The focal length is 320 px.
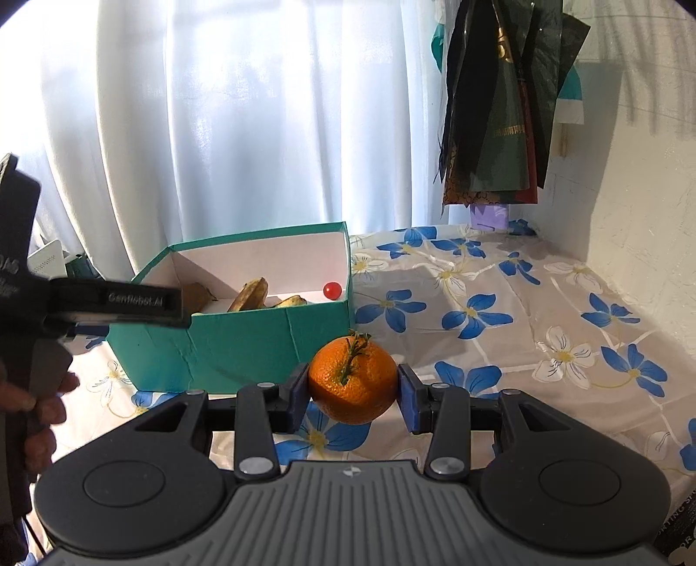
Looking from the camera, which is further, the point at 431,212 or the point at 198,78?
the point at 431,212

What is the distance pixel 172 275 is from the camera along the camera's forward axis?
462 millimetres

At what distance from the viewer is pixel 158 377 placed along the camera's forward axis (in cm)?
31.9

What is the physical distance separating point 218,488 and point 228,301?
1.581 feet

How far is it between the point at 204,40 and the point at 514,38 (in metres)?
0.53

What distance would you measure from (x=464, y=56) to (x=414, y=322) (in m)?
0.35

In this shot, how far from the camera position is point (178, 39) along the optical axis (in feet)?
1.32

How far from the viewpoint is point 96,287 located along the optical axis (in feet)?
0.45

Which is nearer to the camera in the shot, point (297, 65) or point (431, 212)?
point (297, 65)

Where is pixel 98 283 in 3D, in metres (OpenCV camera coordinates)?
(-0.137, -0.006, 0.137)

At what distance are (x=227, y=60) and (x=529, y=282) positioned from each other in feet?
2.18

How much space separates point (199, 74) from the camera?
1.495 feet

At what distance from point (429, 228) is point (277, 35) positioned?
0.50 metres

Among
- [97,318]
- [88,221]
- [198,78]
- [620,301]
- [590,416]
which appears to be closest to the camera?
[97,318]

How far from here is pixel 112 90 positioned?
0.40 meters

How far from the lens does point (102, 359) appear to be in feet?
1.27

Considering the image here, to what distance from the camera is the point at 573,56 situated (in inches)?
10.44

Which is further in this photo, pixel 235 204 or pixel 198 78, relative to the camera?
pixel 235 204

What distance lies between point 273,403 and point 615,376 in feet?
1.29

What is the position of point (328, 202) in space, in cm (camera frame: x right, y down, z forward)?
(-4.8, -19.1, 66.5)

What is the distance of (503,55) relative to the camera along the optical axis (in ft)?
0.99

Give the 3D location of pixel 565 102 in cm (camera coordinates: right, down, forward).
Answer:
(31.9, -28.5, 34.3)

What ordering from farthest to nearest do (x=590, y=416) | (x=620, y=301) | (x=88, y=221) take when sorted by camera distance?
(x=88, y=221) → (x=620, y=301) → (x=590, y=416)
